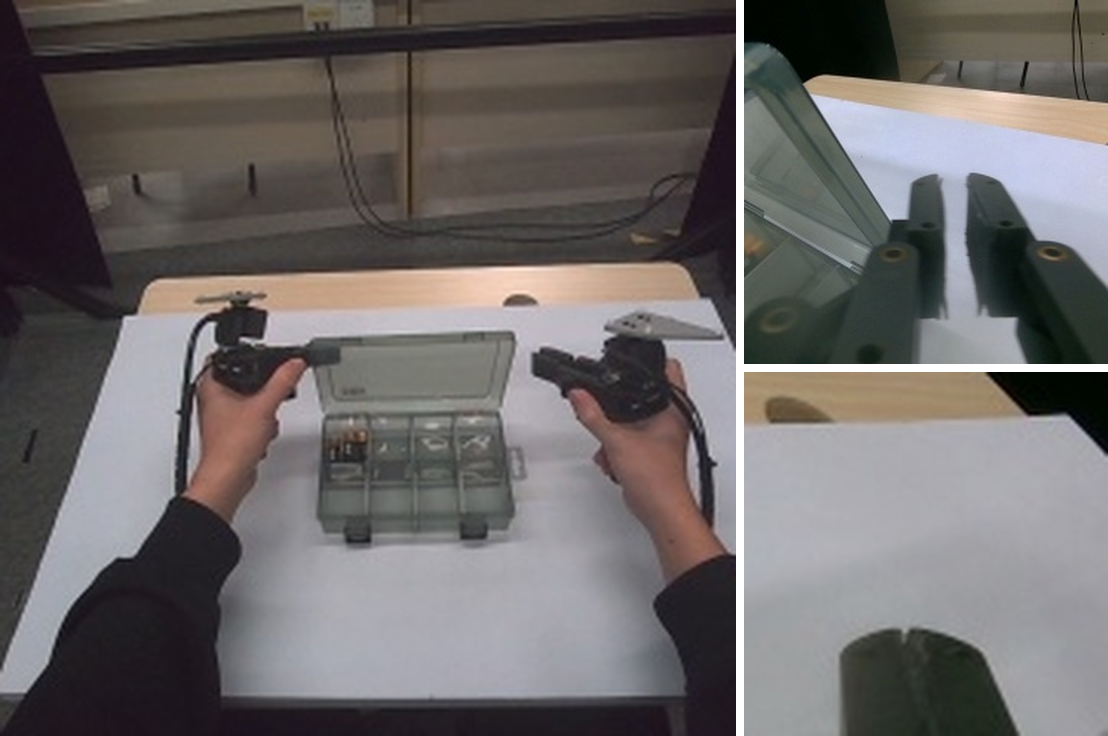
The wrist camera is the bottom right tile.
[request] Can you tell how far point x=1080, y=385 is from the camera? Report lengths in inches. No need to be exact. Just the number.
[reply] 41
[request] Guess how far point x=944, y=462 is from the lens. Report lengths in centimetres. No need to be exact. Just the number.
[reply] 44
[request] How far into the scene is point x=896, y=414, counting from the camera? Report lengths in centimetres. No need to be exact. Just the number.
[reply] 50
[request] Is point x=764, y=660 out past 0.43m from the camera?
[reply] nope
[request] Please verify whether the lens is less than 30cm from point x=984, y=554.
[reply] nope
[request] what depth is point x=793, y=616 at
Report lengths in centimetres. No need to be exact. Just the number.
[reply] 28
